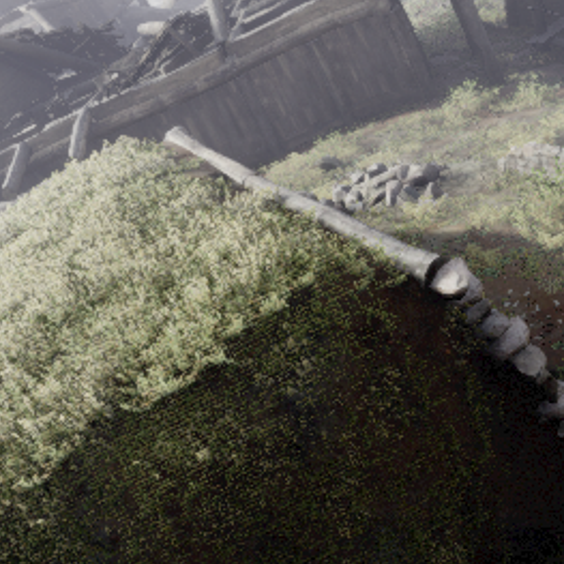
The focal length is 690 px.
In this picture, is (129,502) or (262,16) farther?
(262,16)

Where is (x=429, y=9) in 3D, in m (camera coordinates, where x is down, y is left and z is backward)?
(-13.14, -7.60, -35.41)

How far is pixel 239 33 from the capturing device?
22.5 m

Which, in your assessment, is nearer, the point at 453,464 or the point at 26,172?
the point at 453,464

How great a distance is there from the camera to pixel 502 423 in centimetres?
543

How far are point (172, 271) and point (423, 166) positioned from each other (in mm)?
9589

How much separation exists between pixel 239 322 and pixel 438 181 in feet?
34.0

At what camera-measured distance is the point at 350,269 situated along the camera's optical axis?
18.6 ft

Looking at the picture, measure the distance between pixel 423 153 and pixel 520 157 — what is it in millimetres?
3355

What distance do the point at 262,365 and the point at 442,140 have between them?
46.6ft

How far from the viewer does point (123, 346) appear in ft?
18.9

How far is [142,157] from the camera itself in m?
10.0

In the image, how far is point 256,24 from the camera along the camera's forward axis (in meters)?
23.2

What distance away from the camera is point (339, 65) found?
838 inches

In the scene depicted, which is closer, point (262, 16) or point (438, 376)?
point (438, 376)

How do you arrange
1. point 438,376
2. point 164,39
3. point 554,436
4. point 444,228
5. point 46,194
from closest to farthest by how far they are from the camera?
point 438,376 < point 554,436 < point 46,194 < point 444,228 < point 164,39

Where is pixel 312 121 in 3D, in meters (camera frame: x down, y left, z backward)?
(-4.75, -1.13, -22.14)

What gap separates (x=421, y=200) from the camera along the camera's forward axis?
13798 millimetres

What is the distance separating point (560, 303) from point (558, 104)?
10669mm

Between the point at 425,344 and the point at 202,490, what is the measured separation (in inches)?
79.8

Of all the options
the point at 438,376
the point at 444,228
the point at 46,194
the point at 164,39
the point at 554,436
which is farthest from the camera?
the point at 164,39

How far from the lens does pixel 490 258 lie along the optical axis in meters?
10.9

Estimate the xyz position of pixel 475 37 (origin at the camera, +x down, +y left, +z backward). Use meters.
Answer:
(-6.91, -5.71, -20.35)
